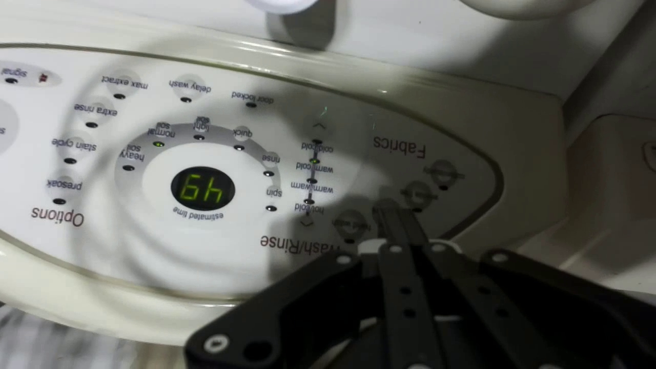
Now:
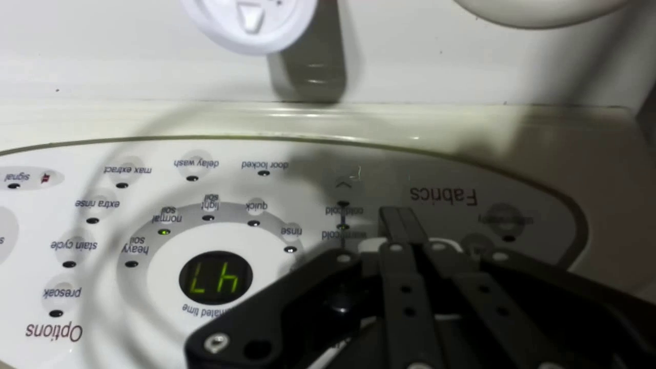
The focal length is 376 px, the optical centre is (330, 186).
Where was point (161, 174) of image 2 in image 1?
[157, 91]
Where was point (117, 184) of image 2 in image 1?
[114, 94]
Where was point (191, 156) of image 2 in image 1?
[185, 79]
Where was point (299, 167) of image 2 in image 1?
[283, 105]
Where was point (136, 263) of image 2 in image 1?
[132, 168]
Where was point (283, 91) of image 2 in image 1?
[275, 31]
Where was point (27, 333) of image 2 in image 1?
[33, 214]
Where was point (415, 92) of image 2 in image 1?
[392, 53]
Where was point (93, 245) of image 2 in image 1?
[92, 147]
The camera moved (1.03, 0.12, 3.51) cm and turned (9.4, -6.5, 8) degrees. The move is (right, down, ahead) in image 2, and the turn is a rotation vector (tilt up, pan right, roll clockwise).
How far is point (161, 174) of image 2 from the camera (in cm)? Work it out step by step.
In image 1: (157, 91)
Lens distortion: small
With the camera's turn undone = (157, 91) rotated by (-9.4, 6.5, -8) degrees = (203, 177)
Shift in x = 203 - 161 = 42 px
Pixels from centre = 203 - 330 = -127 px
Depth = (focal length * move right - pixels from centre * move ahead) / shift = (376 * 1.03 - (-127) * 3.51) / 42 = (387.28 - (-445.77)) / 42 = 833.05 / 42 = 19.8 cm
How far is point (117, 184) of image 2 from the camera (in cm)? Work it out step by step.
In image 1: (114, 94)
Lens distortion: small
With the camera's turn undone = (114, 94) rotated by (-9.4, 6.5, -8) degrees = (165, 186)
Shift in x = 165 - 117 = 48 px
Pixels from centre = 165 - 330 = -165 px
Depth = (focal length * move right - pixels from centre * move ahead) / shift = (376 * 1.03 - (-165) * 3.51) / 48 = (387.28 - (-579.15)) / 48 = 966.43 / 48 = 20.1 cm
